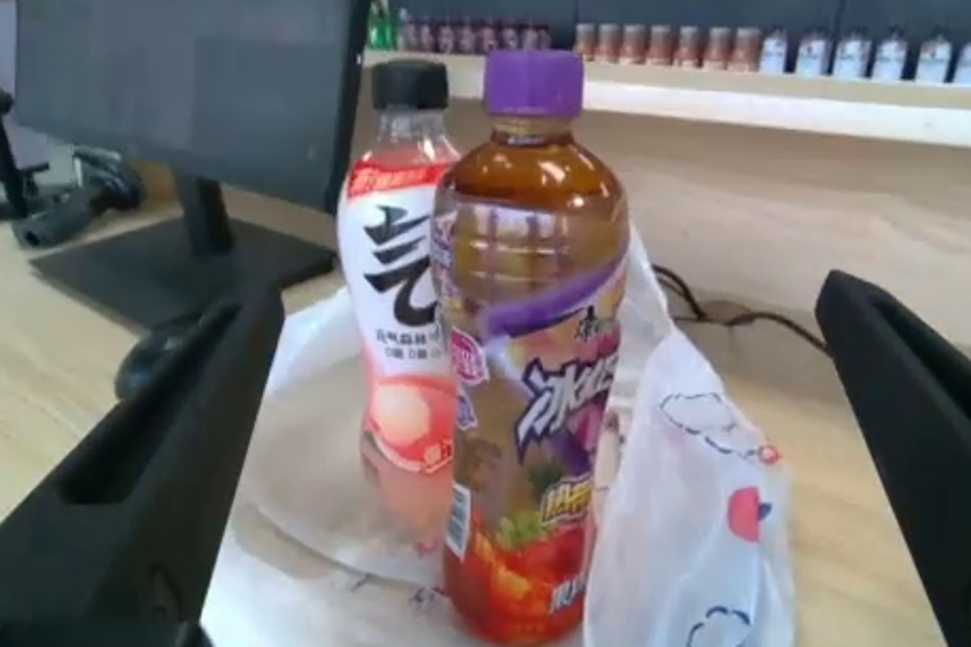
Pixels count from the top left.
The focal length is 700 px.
width of the bottle @ x=533, y=211 in scene: 56 mm.
